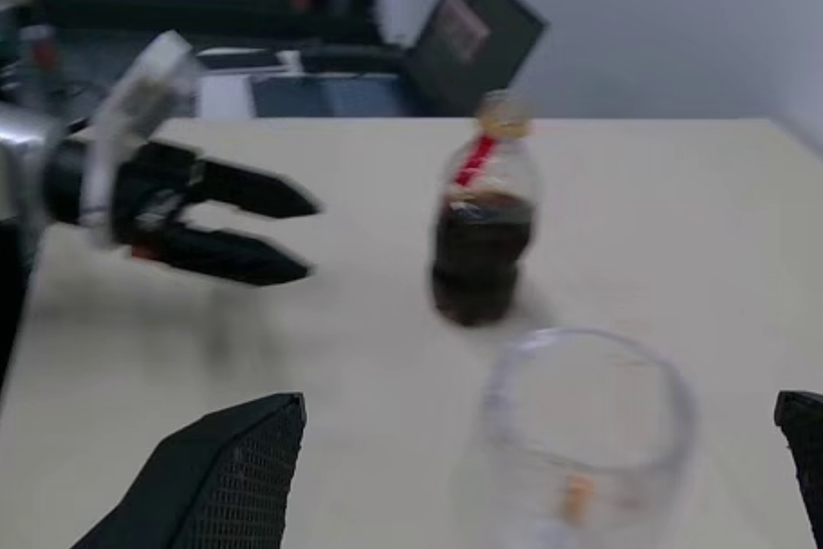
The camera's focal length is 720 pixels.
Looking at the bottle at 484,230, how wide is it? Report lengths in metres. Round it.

0.06m.

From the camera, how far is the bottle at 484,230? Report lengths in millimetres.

437mm.

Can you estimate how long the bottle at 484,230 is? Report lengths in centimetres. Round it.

15cm.

